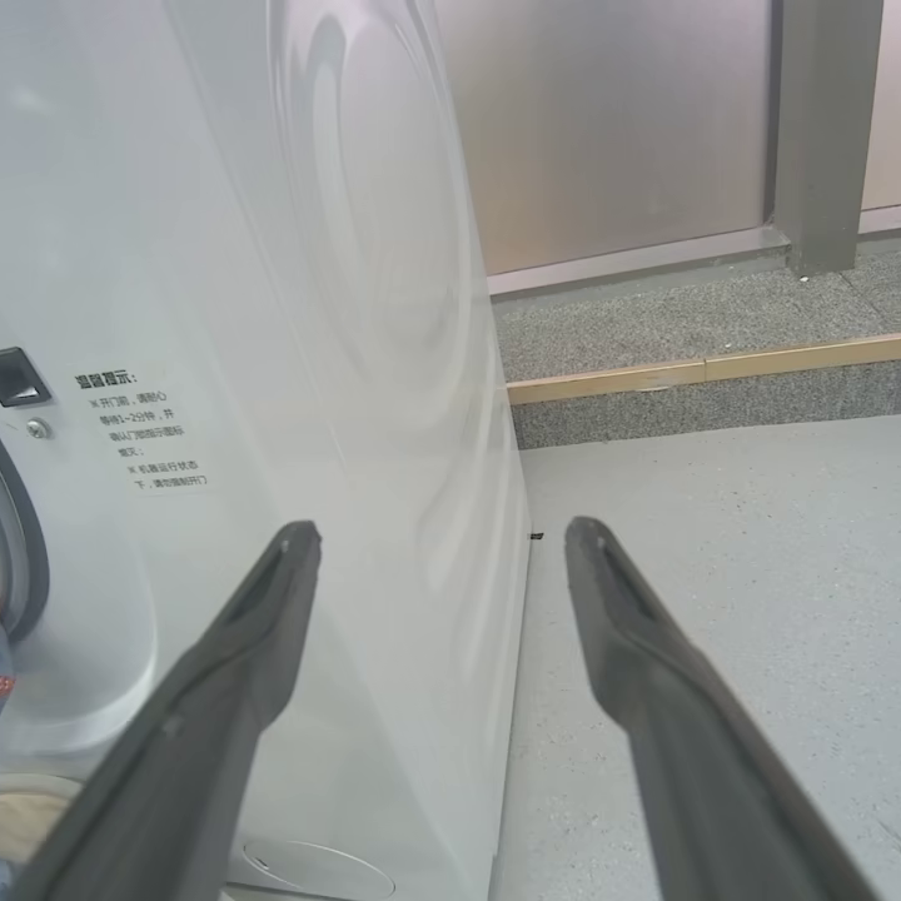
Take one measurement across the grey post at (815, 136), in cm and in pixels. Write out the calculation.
True size ≈ 12.5 cm
Edge pixels: (778, 136), (868, 138)
Size in pixels = √((868 - 778)² + (138 - 136)²) = 90 px
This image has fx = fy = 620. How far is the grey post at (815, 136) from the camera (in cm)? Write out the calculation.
Depth = focal length × true size / size in pixels = 620 × 12.5 / 90 = 86.1 cm
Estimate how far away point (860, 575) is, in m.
0.634
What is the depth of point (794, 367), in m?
0.824
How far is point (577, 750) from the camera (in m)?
0.555
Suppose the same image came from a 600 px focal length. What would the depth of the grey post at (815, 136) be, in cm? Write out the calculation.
Depth = focal length × true size / size in pixels = 600 × 12.5 / 90 = 83.3 cm
